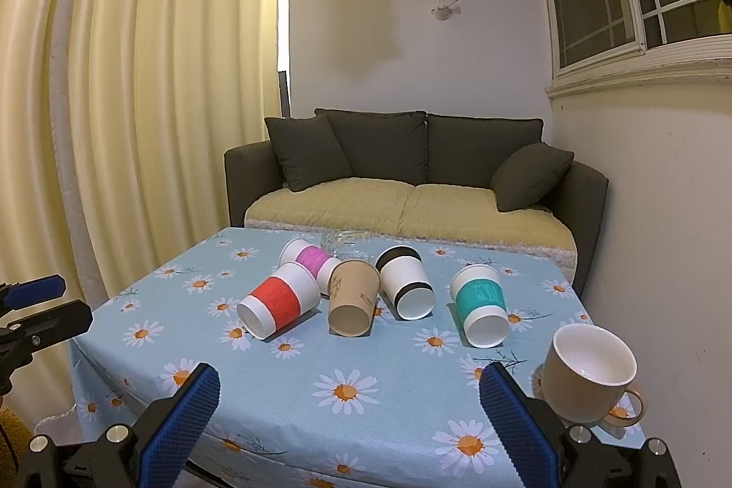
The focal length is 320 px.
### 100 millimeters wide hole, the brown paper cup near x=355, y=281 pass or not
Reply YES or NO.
YES.

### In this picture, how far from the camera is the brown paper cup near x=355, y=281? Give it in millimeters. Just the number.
401

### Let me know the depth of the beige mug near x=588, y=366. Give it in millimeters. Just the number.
250

